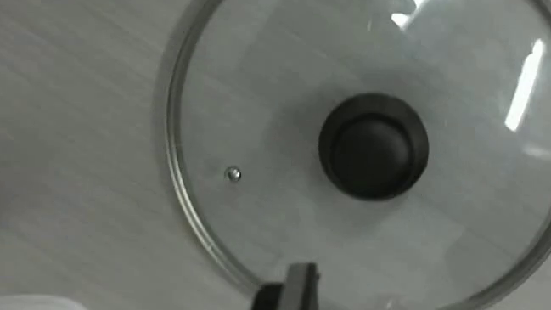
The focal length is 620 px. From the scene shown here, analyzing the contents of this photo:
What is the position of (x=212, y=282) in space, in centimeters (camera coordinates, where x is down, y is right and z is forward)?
(8.4, -4.1, 41.4)

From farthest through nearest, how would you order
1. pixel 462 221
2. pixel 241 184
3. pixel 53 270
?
pixel 53 270, pixel 241 184, pixel 462 221

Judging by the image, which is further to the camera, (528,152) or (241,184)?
(241,184)

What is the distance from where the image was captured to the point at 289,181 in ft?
1.271

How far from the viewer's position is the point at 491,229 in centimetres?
36.6

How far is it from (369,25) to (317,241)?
0.444 ft

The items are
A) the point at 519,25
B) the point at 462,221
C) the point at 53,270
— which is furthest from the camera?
the point at 53,270

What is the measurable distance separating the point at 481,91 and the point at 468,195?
6.3 cm

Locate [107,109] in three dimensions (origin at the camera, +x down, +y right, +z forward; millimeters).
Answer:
(-26, -100, 402)

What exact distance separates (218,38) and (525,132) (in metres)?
0.187

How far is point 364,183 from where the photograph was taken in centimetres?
32.5

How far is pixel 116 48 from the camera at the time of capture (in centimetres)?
39.3

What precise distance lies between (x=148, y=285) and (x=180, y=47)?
0.157 metres

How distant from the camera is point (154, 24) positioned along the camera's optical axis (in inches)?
15.18

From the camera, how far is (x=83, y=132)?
409 mm

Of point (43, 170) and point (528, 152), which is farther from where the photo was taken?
point (43, 170)

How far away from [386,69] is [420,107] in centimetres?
3.0

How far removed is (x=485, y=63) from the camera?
34.9 centimetres

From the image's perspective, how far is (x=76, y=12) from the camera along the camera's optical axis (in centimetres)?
39.4

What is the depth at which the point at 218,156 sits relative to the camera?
393 mm

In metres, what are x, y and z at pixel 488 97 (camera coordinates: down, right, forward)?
(-0.034, 0.123, 0.352)

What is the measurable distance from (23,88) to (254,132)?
0.468ft

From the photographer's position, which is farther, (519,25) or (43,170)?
(43,170)
